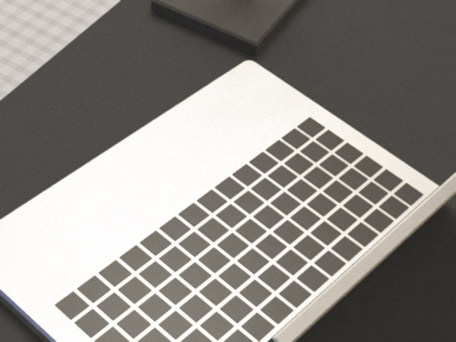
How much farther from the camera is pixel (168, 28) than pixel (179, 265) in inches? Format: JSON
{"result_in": 8}
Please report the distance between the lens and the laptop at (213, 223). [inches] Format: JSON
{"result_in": 28}
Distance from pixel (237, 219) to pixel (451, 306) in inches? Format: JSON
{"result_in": 6}
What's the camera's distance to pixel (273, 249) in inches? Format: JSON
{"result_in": 27}
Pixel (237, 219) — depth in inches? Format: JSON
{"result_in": 28}
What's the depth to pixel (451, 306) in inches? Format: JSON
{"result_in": 27}
